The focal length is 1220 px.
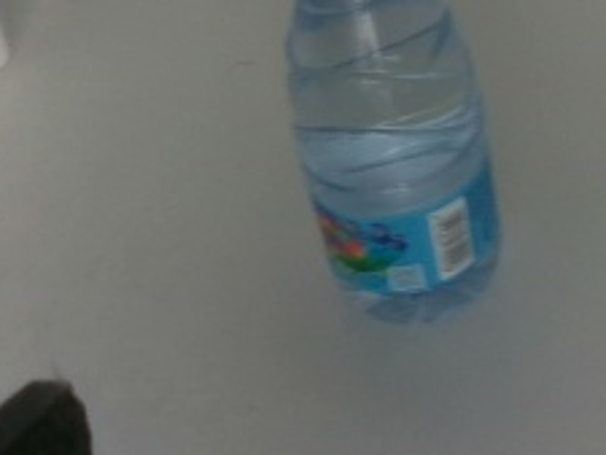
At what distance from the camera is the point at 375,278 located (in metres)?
0.431

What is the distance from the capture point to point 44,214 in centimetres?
54.5

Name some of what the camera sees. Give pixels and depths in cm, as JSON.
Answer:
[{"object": "bottle", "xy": [394, 117], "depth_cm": 38.3}]

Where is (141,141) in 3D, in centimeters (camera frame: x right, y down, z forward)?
(-7.5, -4.0, 56.9)

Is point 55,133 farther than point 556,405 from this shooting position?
Yes

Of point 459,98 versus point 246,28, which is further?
point 246,28

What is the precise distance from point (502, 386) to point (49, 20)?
35.3 cm

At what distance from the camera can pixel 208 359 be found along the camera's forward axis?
0.466 metres

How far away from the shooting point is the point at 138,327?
48.4cm

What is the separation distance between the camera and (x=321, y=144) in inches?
15.70

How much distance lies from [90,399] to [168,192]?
0.361 ft

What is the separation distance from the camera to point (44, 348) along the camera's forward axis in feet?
1.597

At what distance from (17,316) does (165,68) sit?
0.524 ft

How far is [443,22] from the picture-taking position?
381 mm

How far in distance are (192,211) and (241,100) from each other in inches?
2.90

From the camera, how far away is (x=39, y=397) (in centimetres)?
11.4

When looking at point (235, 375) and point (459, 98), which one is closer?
point (459, 98)

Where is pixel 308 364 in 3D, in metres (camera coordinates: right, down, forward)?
(0.002, 0.050, 0.453)
